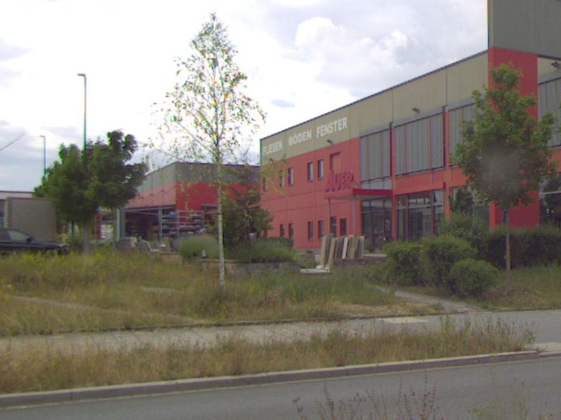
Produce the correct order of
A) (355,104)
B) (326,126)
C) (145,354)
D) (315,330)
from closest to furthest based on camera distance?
(145,354)
(315,330)
(355,104)
(326,126)

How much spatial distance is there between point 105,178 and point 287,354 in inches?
955

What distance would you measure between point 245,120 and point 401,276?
7362 mm

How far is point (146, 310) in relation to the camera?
14961 mm

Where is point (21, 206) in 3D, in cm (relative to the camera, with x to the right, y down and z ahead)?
(-1323, -10, 4143)

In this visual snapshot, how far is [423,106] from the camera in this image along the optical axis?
149 feet

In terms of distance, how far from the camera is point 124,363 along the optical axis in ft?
30.9

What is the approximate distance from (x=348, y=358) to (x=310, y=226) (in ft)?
173

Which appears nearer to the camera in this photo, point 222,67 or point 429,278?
point 222,67

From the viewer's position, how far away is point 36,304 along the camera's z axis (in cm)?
1582

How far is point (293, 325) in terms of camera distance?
12.3 m

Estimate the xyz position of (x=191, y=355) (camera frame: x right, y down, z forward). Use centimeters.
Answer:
(-127, 206, 1112)

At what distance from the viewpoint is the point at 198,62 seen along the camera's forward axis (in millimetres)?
17270

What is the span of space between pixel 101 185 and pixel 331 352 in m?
24.7

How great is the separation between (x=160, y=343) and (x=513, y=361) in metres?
5.31

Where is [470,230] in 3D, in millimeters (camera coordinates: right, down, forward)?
(6447, 650, 24250)

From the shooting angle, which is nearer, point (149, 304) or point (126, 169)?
point (149, 304)

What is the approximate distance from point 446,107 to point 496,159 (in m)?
23.9

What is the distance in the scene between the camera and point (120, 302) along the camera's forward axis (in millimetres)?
17475

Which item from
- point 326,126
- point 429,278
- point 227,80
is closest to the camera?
point 227,80

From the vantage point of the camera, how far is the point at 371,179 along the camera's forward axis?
52509mm

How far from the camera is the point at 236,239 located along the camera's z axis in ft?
85.1

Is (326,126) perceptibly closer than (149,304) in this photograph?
No
